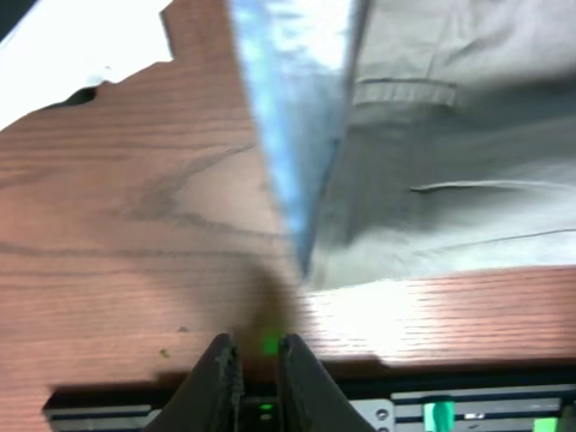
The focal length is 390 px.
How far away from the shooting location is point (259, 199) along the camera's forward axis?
27.5 centimetres

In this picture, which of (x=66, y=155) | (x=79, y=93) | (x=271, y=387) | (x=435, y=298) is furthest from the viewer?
(x=271, y=387)

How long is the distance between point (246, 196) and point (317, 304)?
103 millimetres

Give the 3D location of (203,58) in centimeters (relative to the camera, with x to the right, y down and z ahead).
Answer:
(-5.3, -9.9, 24.0)

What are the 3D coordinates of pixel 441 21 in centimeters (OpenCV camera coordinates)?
(8.9, -11.4, 23.3)

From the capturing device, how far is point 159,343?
0.32 m

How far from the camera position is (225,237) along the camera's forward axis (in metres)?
0.29

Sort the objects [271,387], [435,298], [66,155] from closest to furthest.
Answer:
[66,155]
[435,298]
[271,387]

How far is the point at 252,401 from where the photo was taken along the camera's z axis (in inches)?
12.54

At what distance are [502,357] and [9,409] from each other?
45.0 cm

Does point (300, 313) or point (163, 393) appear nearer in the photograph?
point (300, 313)

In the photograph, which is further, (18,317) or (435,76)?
(18,317)

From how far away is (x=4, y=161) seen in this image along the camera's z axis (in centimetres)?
26.4

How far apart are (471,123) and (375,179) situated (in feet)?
0.22

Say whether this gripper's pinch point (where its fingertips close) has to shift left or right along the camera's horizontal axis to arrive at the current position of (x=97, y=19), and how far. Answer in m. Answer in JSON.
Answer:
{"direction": "left", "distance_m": 0.090}

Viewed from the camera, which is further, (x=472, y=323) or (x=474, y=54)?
(x=472, y=323)

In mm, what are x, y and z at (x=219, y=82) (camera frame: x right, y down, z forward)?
(-44, -85, 245)

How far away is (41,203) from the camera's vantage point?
0.907 ft

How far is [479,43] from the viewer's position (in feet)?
0.78

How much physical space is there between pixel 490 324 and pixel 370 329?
0.09m

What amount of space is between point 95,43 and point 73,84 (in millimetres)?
26

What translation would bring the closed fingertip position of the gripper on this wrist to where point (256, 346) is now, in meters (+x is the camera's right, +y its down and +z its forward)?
(-0.019, 0.075, 0.228)

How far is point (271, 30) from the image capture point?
234 mm

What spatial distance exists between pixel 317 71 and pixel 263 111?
4.1 cm

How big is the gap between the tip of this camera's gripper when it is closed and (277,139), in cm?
18.4

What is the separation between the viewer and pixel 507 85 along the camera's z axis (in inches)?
9.69

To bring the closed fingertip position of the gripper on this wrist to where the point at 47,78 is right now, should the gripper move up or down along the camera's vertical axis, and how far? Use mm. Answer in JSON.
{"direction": "up", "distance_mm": 107}
